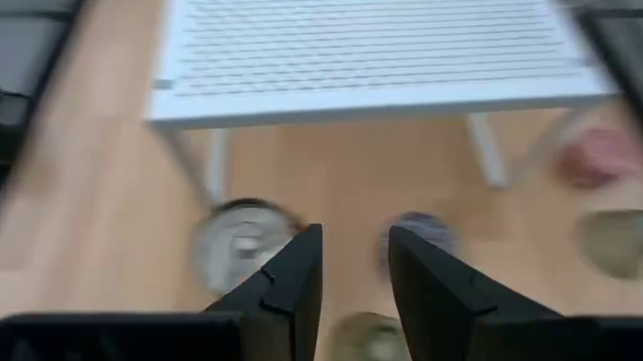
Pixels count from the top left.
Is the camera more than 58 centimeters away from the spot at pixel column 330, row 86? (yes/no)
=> no
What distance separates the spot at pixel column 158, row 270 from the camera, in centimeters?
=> 33.3 centimeters
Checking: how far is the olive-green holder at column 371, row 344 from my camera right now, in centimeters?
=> 30.6 centimeters
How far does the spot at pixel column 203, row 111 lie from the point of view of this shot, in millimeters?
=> 230 millimeters
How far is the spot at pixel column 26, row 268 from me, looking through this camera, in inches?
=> 13.1 inches
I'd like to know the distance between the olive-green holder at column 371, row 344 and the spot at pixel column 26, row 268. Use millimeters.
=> 326 millimeters
